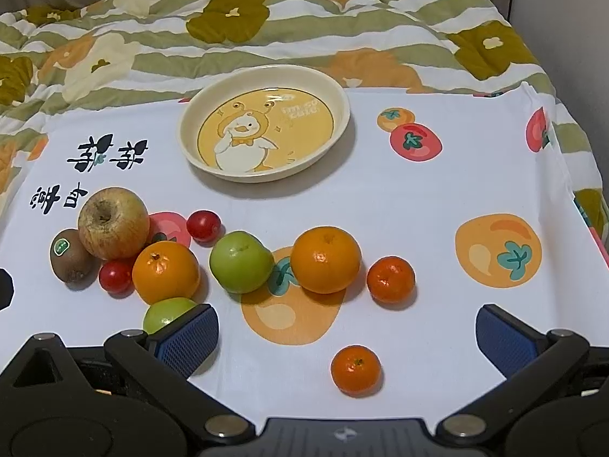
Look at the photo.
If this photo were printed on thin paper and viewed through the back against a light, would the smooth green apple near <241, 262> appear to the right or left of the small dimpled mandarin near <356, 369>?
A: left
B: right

B

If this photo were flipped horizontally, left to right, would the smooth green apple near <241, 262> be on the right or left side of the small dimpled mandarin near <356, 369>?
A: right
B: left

A

